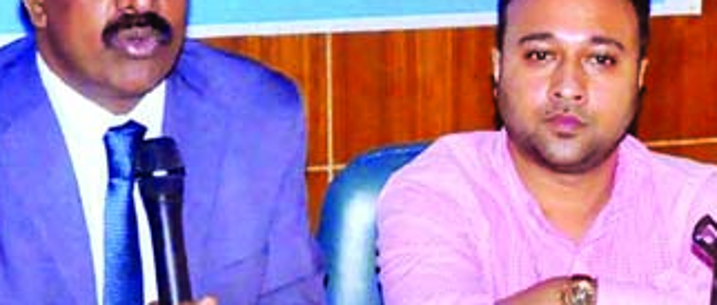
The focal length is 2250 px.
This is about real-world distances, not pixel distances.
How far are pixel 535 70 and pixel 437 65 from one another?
1.39 m

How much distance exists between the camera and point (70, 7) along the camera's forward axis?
3.53m

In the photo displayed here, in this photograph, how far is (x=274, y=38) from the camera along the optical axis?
4872 mm

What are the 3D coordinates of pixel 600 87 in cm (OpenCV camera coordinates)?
(40, -11, 368)

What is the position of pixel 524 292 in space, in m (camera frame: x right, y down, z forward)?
(0.26, 0.22, 3.53)

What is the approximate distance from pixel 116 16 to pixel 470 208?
2.16 ft

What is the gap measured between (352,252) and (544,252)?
12.8 inches

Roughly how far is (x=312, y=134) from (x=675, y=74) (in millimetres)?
976

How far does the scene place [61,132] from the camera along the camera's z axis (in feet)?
11.6

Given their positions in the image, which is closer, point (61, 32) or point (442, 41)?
point (61, 32)

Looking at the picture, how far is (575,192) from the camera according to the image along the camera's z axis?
3.77 metres

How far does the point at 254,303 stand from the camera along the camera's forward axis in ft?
11.9

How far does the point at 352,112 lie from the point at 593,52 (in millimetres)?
1377

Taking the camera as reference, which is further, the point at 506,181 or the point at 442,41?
the point at 442,41

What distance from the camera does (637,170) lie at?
150 inches

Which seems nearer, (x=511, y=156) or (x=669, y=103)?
(x=511, y=156)

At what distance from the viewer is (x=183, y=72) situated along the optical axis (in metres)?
3.68

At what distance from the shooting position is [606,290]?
3.46 m

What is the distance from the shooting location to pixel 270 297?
3.61 m

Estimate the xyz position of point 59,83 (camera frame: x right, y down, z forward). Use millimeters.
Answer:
(-475, -109, 3586)

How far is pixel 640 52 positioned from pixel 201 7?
1.28 metres
